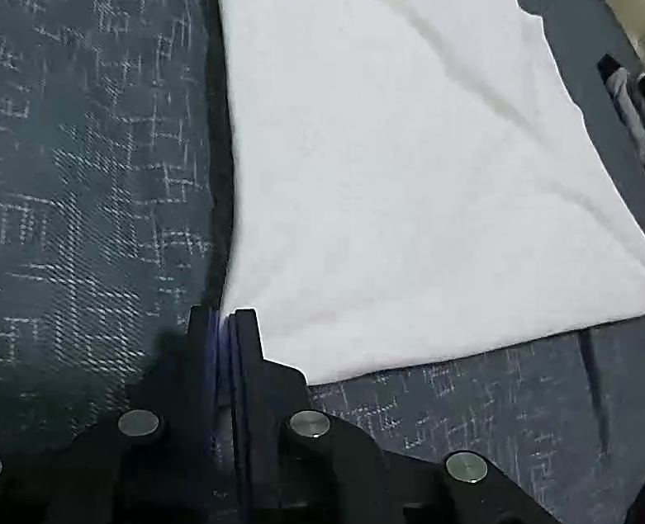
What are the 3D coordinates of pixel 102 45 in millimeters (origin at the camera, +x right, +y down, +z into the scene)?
(-75, -75, 154)

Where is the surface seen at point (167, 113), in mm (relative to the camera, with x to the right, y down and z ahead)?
(-53, -51, 165)

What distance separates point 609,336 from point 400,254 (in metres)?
0.26

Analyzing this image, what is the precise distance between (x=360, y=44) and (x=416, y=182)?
7.9 centimetres

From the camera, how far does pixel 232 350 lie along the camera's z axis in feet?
0.36

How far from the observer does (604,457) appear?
305 millimetres

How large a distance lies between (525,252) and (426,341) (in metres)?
0.12

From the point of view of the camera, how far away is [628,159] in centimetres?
64.8

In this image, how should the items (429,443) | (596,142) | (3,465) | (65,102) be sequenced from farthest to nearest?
(596,142) > (429,443) > (65,102) > (3,465)

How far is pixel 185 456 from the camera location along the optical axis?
7.5 centimetres

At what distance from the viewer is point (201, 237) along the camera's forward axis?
15.9cm

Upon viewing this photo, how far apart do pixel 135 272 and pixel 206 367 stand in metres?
0.06

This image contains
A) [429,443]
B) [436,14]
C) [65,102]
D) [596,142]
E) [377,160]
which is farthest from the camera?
[596,142]

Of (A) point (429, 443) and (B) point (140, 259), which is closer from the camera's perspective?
(B) point (140, 259)

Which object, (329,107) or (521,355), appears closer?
(329,107)

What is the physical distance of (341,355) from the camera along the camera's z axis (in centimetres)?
17.2

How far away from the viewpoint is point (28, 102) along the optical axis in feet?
0.42

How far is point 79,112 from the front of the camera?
0.14 metres

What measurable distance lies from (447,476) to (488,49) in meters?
0.36

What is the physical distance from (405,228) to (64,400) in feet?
0.51

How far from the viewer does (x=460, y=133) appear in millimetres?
283

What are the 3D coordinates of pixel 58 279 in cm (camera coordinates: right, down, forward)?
(-7.0, 0.6, 12.3)
